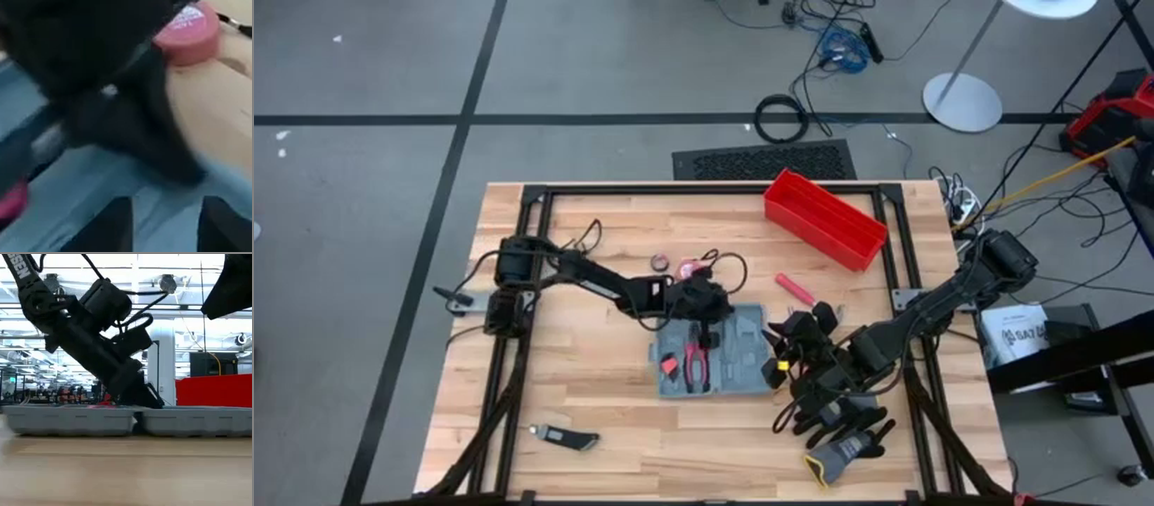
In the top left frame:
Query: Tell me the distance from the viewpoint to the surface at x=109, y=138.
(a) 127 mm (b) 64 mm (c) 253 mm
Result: c
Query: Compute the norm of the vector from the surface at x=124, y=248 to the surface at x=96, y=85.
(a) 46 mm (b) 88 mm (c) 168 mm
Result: c
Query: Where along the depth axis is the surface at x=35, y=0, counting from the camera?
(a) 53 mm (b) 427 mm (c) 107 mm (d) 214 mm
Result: d
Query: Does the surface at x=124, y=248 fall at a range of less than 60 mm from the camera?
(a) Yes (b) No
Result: b
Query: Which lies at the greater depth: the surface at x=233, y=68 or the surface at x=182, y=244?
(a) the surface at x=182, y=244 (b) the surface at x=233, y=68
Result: b
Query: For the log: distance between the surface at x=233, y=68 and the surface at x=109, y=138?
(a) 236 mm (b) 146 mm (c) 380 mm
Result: b
